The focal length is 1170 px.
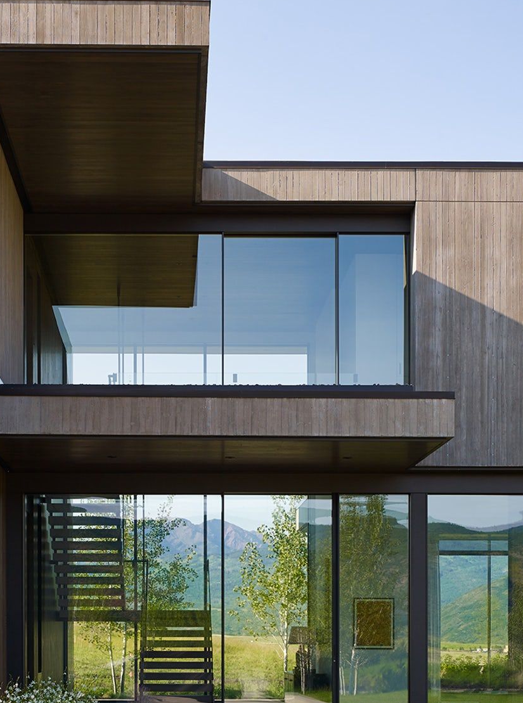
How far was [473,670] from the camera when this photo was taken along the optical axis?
15.3 m

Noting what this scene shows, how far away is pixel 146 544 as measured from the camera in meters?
15.3

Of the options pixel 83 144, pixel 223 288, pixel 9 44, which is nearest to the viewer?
pixel 9 44

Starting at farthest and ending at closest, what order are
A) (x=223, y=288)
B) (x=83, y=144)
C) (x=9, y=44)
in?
(x=223, y=288)
(x=83, y=144)
(x=9, y=44)

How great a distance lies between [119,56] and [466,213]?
626cm

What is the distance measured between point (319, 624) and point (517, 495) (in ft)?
10.3

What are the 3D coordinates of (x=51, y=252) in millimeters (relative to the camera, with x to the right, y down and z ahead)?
(-2739, -1290, 15115)

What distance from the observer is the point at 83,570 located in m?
15.4

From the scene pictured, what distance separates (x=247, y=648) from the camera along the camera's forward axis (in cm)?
1516

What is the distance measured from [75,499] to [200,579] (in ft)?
6.55

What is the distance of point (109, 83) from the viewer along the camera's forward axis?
11.1 meters

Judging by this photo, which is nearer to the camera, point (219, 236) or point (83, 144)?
point (83, 144)

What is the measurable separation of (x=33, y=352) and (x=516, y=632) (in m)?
7.28

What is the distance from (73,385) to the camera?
513 inches

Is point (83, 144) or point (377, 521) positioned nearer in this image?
point (83, 144)

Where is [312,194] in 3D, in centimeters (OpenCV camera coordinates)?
(64, -199, 1492)

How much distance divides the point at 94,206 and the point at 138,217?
1.95 feet

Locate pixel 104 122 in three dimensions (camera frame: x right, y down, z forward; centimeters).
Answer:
(-161, -235, 1198)

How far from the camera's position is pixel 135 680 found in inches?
594

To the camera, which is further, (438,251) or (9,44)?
(438,251)

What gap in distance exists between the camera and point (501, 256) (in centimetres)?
1534

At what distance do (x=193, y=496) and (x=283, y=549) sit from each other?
140 centimetres

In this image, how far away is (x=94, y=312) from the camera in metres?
14.8
